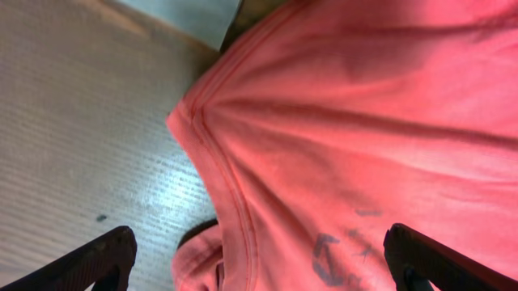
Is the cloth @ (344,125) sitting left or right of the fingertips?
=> Right
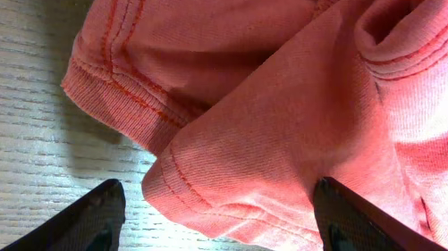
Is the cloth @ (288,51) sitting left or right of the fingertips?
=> Right
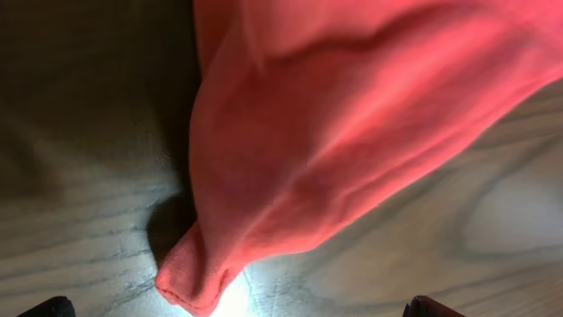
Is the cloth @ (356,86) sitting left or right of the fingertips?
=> Right
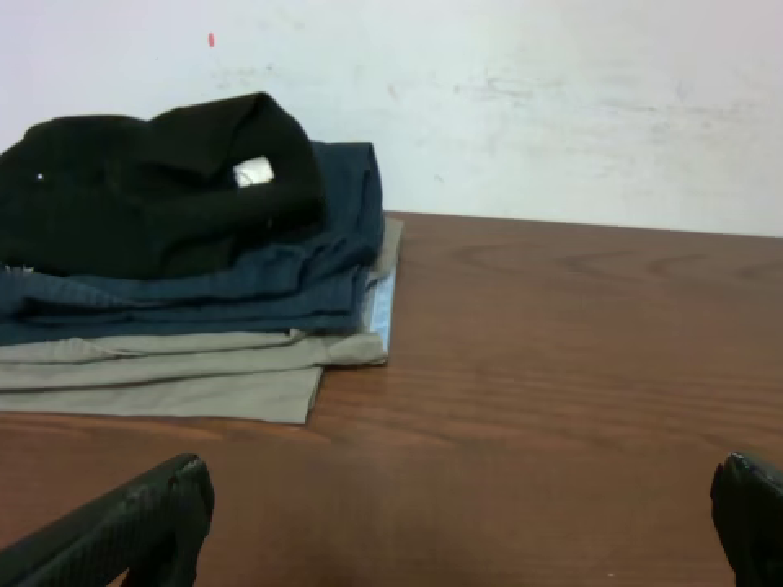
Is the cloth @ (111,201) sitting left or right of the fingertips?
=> Left
